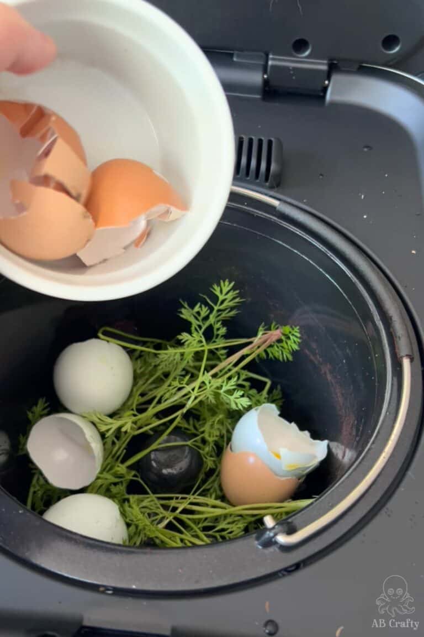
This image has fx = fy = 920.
(1) Does the eggshell fragment seen at (x=126, y=206) fall at a range of less than 23 centimetres from the camera? (yes/no)
Solution: No.
(2) How far is the white eggshell seen at (x=277, y=442) from where the picture was taken? Roughly is fine. Reply in plain English.
Solution: The estimated depth of the white eggshell seen at (x=277, y=442) from the camera is 43 centimetres.
(3) Tell me the distance between the white eggshell seen at (x=277, y=442) and pixel (x=134, y=208). Roughly is fine. Reply in plain English.
Solution: Straight-line distance, the white eggshell seen at (x=277, y=442) to pixel (x=134, y=208): 13 centimetres.
(4) Pixel (x=378, y=180) closer than pixel (x=25, y=171)? (yes/no)
Solution: No.
(5) Let me check the distance from pixel (x=25, y=171) to the eggshell fragment seen at (x=126, y=206). Roughly is fine. Reply in plain English.
Solution: The estimated distance from the eggshell fragment seen at (x=126, y=206) to pixel (x=25, y=171) is 5 centimetres.
